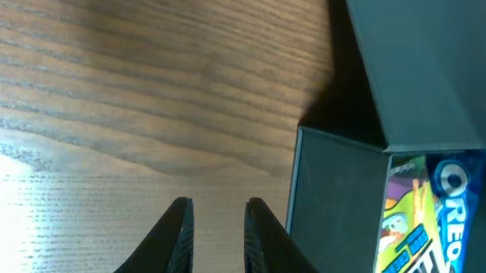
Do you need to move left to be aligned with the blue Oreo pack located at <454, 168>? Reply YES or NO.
NO
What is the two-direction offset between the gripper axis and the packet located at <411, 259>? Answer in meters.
You'd move 0.171 meters to the right and 0.185 meters down.
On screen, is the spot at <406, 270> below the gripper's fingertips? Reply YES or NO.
YES.
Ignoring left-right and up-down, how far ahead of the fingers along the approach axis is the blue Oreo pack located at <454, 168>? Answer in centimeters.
17.3 centimeters along the approach axis.
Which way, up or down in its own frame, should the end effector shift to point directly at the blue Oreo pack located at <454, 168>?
Move the gripper down.
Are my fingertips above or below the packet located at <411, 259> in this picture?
The fingertips appear above the packet located at <411, 259> in the picture.
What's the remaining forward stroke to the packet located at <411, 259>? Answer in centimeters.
12.8 centimeters.
